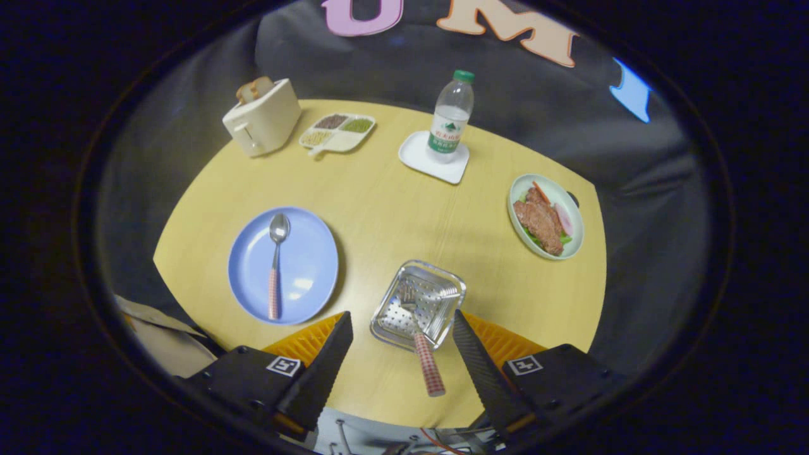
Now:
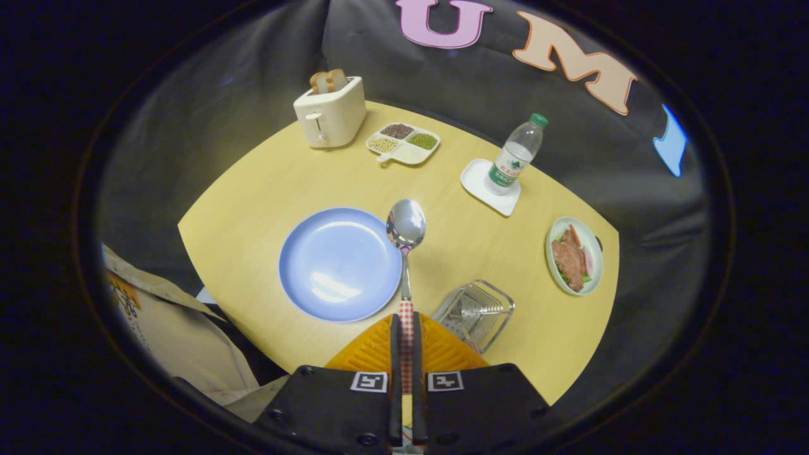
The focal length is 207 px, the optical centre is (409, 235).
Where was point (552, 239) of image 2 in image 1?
[513, 200]
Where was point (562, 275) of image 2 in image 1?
[533, 238]
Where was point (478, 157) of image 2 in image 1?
[418, 130]
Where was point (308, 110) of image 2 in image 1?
[235, 123]
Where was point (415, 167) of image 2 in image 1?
[349, 153]
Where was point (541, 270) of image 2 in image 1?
[508, 236]
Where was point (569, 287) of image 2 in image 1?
[546, 252]
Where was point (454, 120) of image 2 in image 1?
[390, 100]
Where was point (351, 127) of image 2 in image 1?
[284, 129]
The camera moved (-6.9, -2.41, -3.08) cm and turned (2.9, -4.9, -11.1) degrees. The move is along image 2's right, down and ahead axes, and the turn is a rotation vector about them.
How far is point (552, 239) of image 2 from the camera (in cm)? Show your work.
Same point in image 1: (513, 200)
Lens distortion: too large to triangulate
Estimated depth ≈ 37.6 cm
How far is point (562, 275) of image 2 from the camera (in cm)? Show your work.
Same point in image 1: (533, 238)
Lens distortion: too large to triangulate
Estimated depth ≈ 33.6 cm
